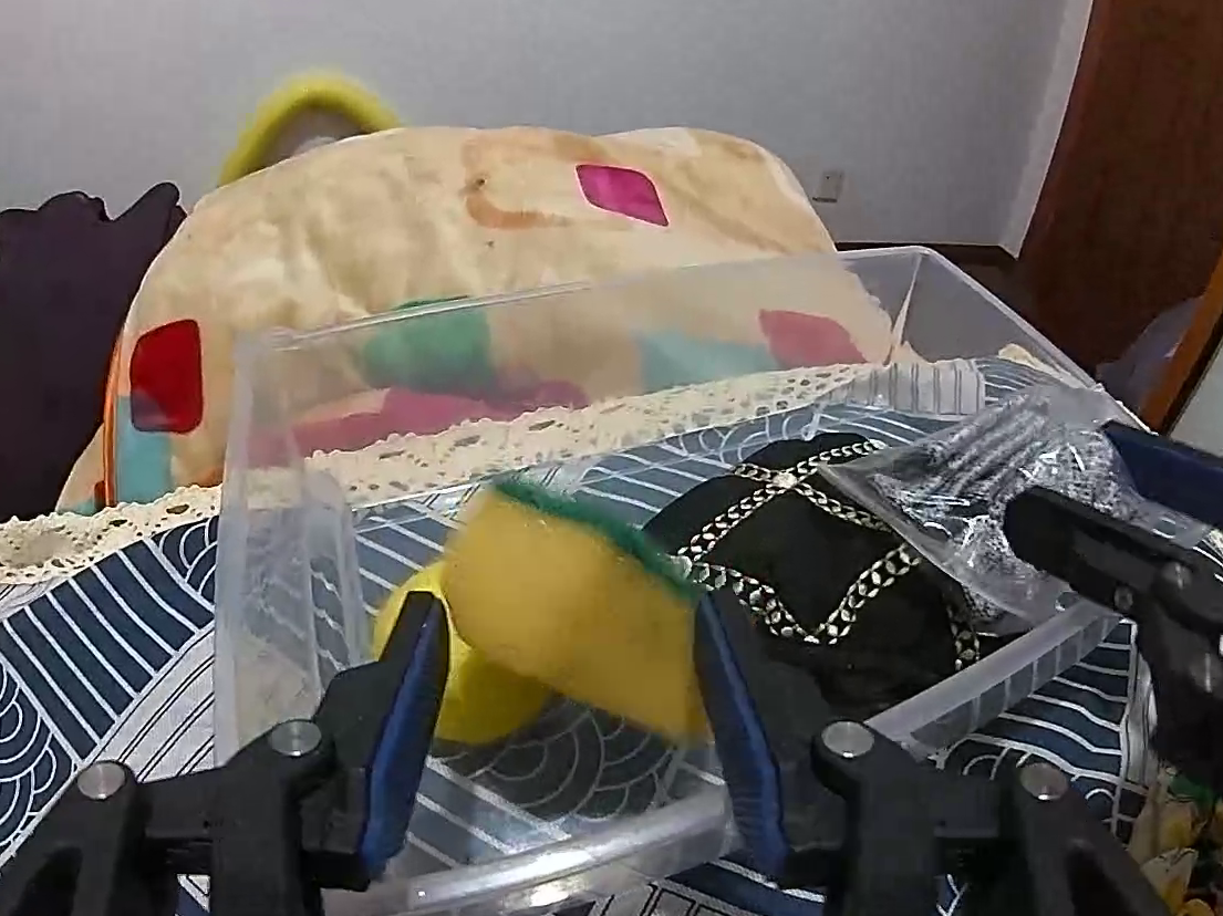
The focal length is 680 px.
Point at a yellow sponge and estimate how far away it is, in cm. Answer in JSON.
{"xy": [563, 594], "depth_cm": 13.0}
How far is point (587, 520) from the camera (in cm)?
13.9
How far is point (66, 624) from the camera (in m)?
0.182
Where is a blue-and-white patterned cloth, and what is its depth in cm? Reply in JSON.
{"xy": [78, 669], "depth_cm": 17.2}
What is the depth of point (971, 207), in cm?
184.9
